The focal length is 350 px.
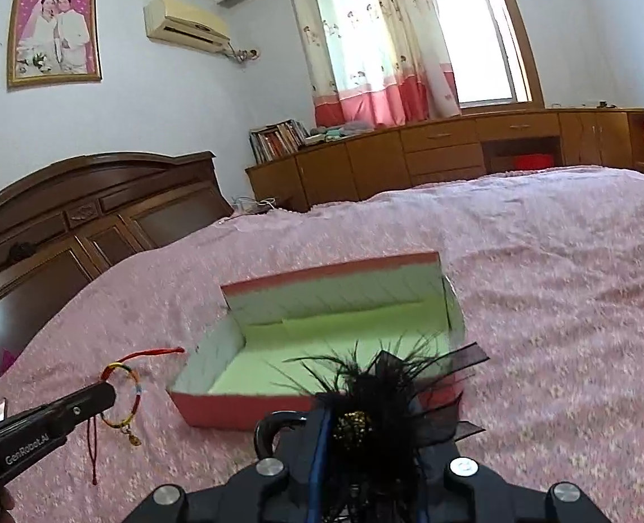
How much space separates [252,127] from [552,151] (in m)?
2.28

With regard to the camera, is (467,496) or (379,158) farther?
(379,158)

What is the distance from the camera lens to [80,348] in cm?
57.2

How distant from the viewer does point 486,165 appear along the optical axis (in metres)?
2.10

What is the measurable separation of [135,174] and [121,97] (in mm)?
453

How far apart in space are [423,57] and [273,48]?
123.8 cm

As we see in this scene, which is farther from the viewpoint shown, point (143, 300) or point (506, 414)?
point (143, 300)

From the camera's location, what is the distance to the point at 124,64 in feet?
4.63

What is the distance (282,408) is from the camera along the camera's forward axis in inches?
10.07

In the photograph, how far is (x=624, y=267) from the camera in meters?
0.31

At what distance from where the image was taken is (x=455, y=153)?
82.48 inches

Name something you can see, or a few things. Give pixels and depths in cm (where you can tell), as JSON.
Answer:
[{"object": "dark wooden headboard", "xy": [81, 229], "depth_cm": 109.8}, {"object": "bracelet", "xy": [129, 378]}, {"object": "black feathered hair clip", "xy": [383, 431], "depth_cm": 9.3}]

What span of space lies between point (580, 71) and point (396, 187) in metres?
1.88

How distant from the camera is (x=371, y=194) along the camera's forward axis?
7.642ft

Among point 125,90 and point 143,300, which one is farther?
point 125,90

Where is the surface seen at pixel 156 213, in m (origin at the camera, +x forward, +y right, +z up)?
(1.471, -0.770, 0.242)

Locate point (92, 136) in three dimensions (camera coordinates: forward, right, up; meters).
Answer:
(1.257, -1.055, 0.611)

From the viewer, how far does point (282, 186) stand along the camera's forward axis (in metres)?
2.49
